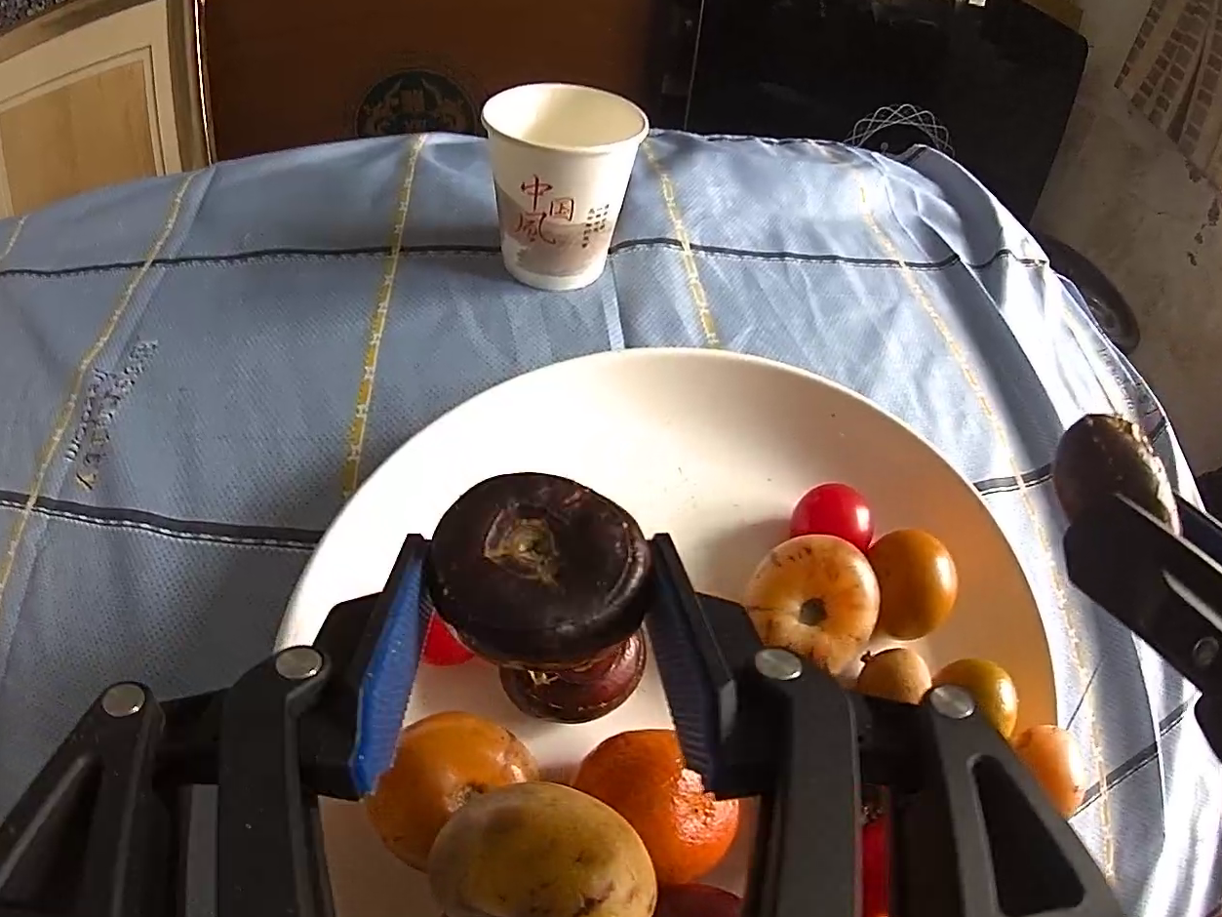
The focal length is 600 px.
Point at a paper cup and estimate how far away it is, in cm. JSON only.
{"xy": [563, 189], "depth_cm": 24.2}
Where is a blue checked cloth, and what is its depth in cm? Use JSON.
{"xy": [107, 440], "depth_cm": 21.9}
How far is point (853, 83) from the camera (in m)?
0.886
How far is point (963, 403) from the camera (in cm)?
26.0
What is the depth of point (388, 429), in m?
0.235
